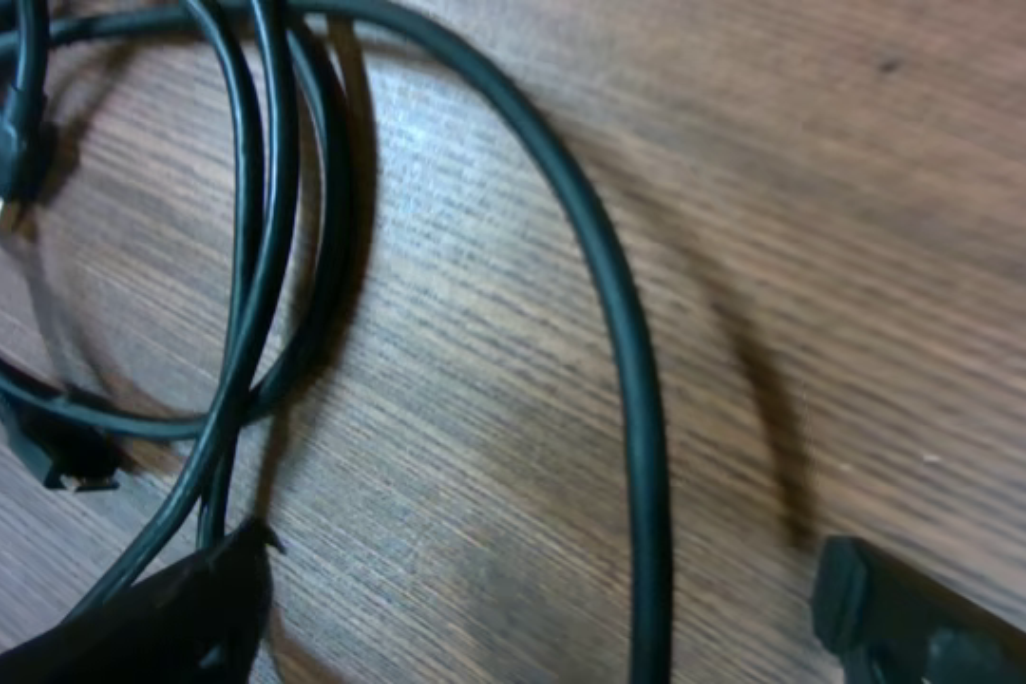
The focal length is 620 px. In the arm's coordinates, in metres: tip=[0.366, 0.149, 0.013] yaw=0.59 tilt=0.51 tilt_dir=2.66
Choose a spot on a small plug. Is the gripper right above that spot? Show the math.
Small plug: pixel (67, 453)
Spot straight below the gripper: (583, 524)
Offset right in the picture ≈ -0.125 m
Offset up in the picture ≈ 0.008 m
Picture right, in the arm's axes = (cos(yaw), sin(yaw)) = (cos(0.59), sin(0.59)) = (0.831, 0.556)
Picture up, in the arm's axes = (-sin(yaw), cos(yaw)) = (-0.556, 0.831)
Move = offset right × picture right + offset up × picture up = -0.125 × (0.831, 0.556) + 0.008 × (-0.556, 0.831) = (-0.108, -0.063) m
New position = tip + move = (0.366, 0.149) + (-0.108, -0.063) = (0.258, 0.086) m
Length of the move = √((-0.108)² + (-0.063)²) = 0.125 m
Lined up (within 0.02 m)? 0.125 ≥ 0.02, so no
